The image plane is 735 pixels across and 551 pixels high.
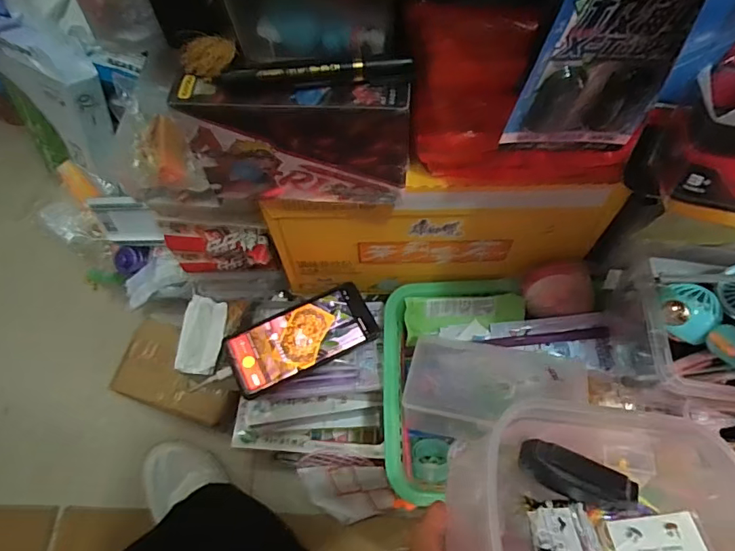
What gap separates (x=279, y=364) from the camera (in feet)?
1.747

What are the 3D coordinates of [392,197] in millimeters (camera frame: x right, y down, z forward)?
(21, -65, 409)

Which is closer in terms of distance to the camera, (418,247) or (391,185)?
(391,185)

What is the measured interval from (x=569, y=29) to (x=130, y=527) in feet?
2.737

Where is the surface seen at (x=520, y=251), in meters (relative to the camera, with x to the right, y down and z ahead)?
(0.162, -0.026, 0.522)

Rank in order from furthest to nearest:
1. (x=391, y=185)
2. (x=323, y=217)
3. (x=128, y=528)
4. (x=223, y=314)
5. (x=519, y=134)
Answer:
(x=128, y=528) → (x=223, y=314) → (x=323, y=217) → (x=391, y=185) → (x=519, y=134)

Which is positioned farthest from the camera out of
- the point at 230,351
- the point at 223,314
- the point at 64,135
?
the point at 64,135

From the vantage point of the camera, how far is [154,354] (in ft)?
2.325

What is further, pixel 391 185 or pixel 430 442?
pixel 430 442

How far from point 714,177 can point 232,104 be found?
279mm

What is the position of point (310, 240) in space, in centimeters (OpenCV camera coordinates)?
(-5.9, -3.6, 50.4)

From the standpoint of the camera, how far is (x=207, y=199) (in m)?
0.456

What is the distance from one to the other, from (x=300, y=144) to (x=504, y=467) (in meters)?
0.295

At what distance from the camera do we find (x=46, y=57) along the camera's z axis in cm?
71.2

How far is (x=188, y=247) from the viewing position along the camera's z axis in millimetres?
567

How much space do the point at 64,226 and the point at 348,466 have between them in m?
0.568

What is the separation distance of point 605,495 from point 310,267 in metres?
0.344

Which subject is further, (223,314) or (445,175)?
(223,314)

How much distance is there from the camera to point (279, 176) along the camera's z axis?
391 mm

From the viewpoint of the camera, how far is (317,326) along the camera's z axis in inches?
21.86

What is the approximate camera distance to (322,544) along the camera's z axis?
673mm

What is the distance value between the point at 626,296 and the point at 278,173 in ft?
1.289

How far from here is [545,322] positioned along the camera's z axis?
567 millimetres
